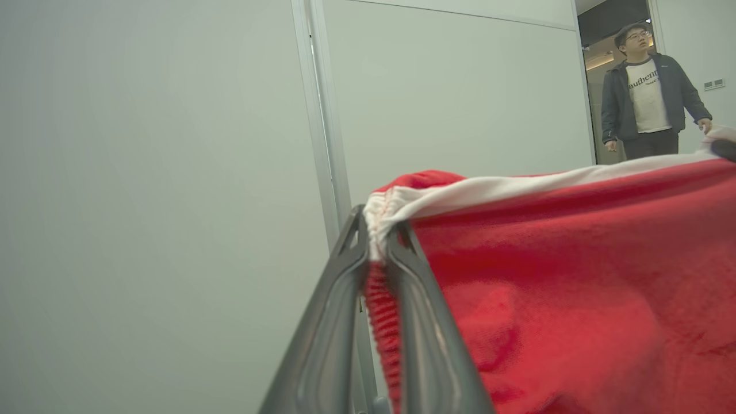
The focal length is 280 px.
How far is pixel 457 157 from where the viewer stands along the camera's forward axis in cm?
79.5

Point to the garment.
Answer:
(575,287)

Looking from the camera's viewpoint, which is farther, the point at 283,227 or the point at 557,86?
the point at 557,86

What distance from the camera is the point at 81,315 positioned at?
469 millimetres

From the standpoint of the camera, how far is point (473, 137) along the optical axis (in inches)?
32.17

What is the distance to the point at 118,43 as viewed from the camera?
1.550ft

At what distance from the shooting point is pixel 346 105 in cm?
67.7

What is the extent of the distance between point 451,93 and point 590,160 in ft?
2.083

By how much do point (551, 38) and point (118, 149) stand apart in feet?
4.096

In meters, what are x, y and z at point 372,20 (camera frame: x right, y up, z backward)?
(0.012, 0.449, -0.706)

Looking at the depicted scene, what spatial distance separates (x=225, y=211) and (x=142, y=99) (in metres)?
0.250

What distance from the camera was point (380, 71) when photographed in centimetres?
71.1

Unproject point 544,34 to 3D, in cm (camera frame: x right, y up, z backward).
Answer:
(59.2, 54.9, -92.3)

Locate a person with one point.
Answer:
[650,97]

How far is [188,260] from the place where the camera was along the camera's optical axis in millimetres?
535

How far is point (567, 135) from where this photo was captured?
0.968 m

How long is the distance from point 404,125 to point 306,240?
38.4 cm

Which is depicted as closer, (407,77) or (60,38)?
(60,38)

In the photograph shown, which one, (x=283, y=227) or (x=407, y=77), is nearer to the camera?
(x=283, y=227)
